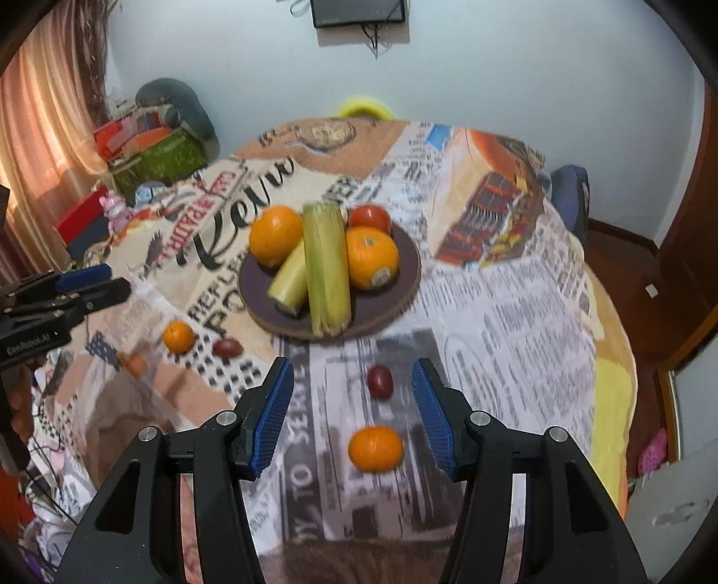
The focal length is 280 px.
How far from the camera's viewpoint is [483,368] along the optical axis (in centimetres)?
21.4

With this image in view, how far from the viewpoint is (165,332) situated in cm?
23.4

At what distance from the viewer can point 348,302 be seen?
0.748 feet

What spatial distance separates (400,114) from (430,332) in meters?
1.252

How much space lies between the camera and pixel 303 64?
96.7 cm

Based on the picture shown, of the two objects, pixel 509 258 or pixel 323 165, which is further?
pixel 323 165

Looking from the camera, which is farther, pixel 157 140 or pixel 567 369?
pixel 157 140

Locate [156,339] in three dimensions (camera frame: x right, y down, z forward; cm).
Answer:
(-21.6, 4.6, 25.2)

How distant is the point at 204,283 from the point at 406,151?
0.424 meters

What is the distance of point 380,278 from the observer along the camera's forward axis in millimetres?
252

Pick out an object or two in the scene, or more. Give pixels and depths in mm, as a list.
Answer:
- dark plum (380,381): 205 mm
- plate (404,279): 270 mm

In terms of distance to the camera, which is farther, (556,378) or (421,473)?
(556,378)

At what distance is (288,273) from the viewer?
0.246 m

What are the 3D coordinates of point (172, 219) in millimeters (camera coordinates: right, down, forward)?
(-295, -129, 377)

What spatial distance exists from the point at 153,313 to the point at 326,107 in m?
1.295

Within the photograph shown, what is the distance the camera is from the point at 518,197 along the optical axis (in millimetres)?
376

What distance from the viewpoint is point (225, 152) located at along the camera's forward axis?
4.606 ft

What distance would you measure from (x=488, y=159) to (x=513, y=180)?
0.198ft
